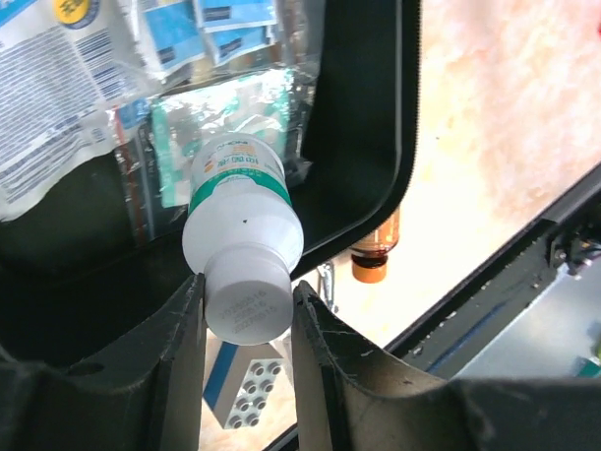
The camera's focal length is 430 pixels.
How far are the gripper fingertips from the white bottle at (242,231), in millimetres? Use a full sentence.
The white bottle at (242,231) sits 21 millimetres from the gripper's fingertips.
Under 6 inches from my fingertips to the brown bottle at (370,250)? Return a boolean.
false
